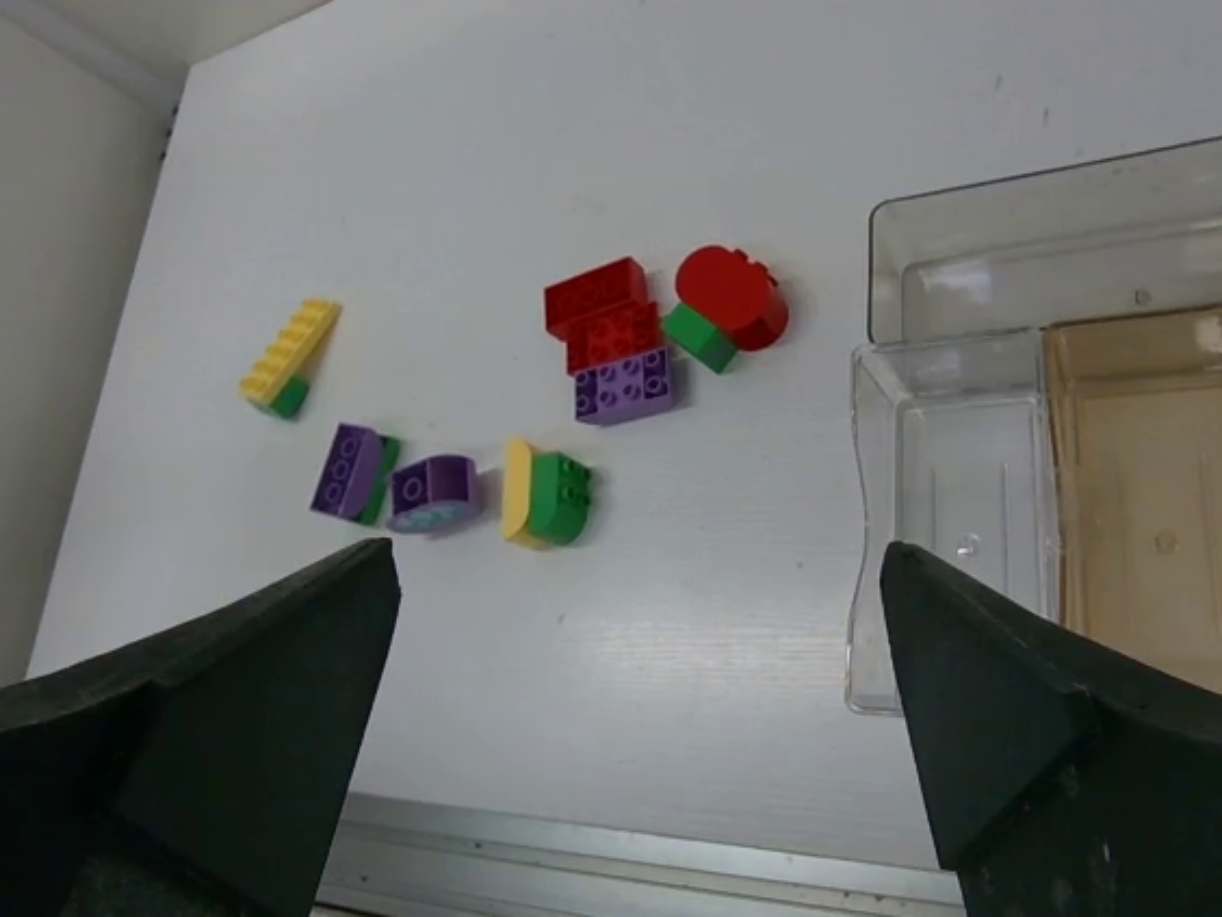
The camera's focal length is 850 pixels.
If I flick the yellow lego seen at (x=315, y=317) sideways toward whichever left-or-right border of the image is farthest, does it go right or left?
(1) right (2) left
(1)
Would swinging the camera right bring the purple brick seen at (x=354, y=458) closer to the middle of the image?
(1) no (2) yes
(1)
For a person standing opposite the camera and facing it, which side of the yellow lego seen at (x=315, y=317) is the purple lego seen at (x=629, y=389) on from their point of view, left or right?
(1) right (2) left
(2)
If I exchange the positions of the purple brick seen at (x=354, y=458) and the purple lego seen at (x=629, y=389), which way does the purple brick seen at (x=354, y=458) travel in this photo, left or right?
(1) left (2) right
(2)
